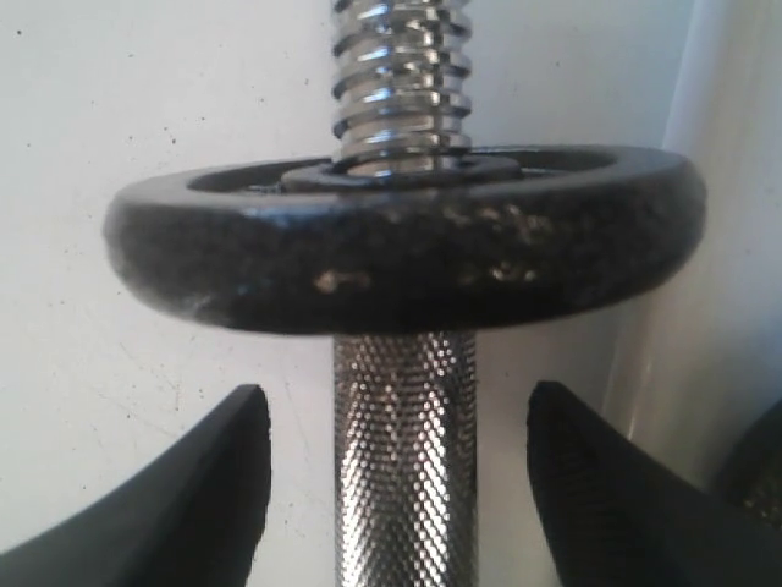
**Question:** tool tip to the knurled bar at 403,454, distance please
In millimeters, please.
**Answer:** About 27 millimeters.

